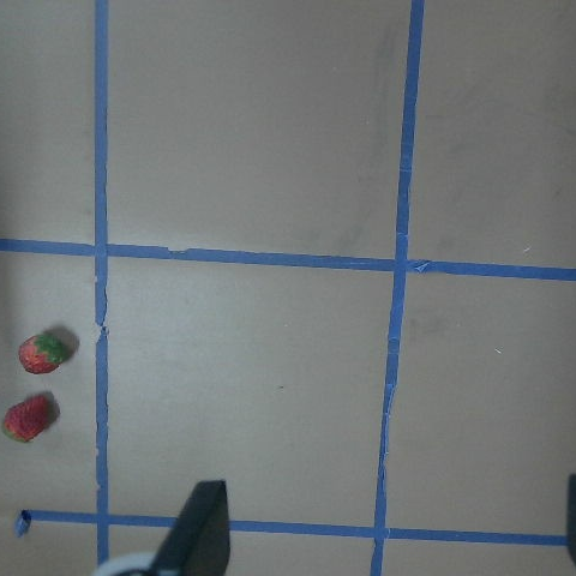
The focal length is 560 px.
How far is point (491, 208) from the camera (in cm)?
45.0
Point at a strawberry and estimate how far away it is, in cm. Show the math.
Position in the image: (42, 353)
Opposite edges: (30, 338), (53, 369)
Apparent size = sqrt((53 - 30)**2 + (369 - 338)**2) = 39 px
True size ~ 3.0 cm
Depth = focal length * true size / apparent size = 560 * 3.0 / 39 = 43.1 cm
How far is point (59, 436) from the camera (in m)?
0.477
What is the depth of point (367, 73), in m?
0.433
